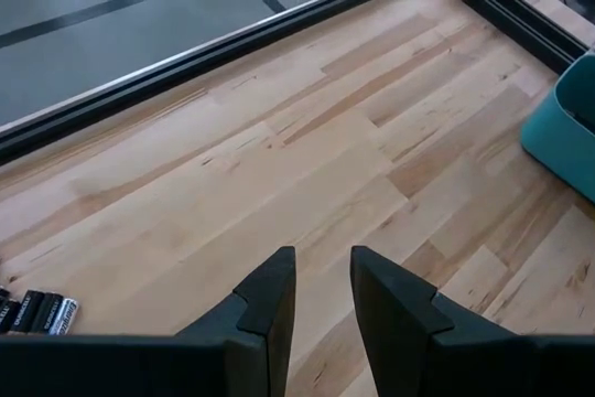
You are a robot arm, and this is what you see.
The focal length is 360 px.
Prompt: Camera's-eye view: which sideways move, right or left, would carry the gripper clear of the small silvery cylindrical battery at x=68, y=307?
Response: right

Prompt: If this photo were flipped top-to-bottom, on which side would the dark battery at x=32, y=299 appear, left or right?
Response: left

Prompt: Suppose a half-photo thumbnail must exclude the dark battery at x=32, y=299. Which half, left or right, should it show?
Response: right

